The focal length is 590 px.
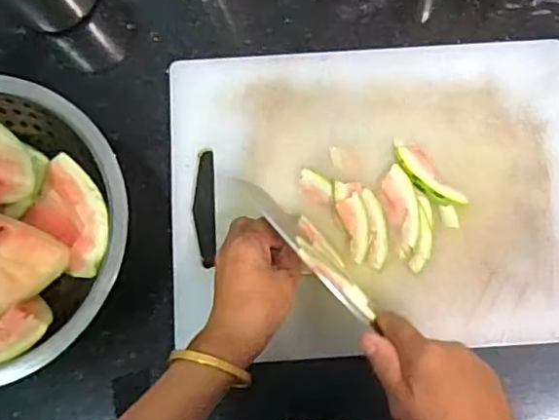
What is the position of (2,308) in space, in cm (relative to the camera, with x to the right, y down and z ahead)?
(-22.9, 8.3, 52.3)

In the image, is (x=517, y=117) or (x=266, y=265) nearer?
(x=266, y=265)

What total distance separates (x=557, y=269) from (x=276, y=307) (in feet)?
0.891

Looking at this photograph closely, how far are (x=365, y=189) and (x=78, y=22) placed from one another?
1.191 ft

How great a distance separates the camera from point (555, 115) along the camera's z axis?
1.768ft

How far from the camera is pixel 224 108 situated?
0.577 meters

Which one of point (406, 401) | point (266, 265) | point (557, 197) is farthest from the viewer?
point (557, 197)

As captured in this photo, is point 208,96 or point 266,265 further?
point 208,96

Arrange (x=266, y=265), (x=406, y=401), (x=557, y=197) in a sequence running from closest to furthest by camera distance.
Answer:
(x=406, y=401) < (x=266, y=265) < (x=557, y=197)

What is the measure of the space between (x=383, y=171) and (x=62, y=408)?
1.207ft

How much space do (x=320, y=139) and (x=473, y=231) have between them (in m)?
0.169

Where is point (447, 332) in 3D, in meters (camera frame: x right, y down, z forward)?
(0.153, 0.111, 0.513)

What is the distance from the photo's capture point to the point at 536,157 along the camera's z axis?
53.7 centimetres

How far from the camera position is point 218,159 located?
57.3 centimetres

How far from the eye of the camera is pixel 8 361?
1.678 feet

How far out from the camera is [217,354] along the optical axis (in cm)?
41.6

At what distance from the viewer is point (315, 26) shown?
2.034 feet

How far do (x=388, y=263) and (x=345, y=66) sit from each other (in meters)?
0.195

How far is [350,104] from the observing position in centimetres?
56.1

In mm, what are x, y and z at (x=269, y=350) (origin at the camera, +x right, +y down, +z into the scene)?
(-8, 128, 536)

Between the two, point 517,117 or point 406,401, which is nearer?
point 406,401

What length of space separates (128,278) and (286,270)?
0.194 meters

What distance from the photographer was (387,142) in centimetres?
55.3
